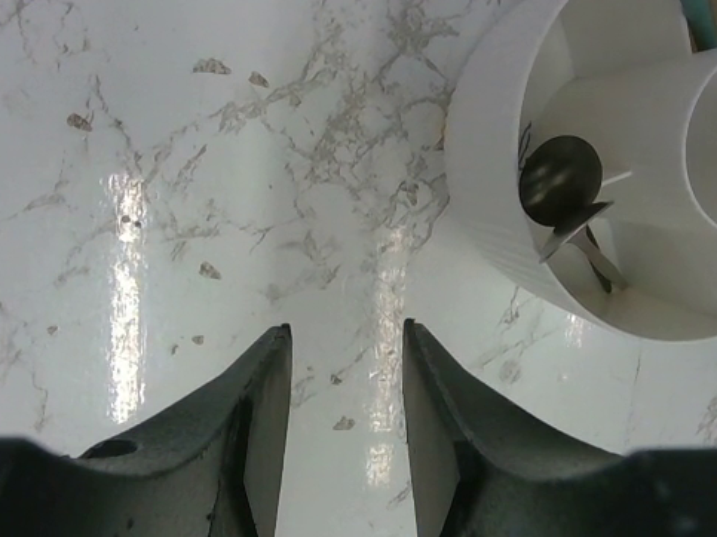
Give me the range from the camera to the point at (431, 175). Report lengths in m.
about 0.286 m
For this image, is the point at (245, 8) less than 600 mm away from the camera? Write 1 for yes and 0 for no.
1
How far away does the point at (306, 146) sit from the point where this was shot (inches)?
about 10.7 in
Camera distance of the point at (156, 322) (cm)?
about 27.1 cm
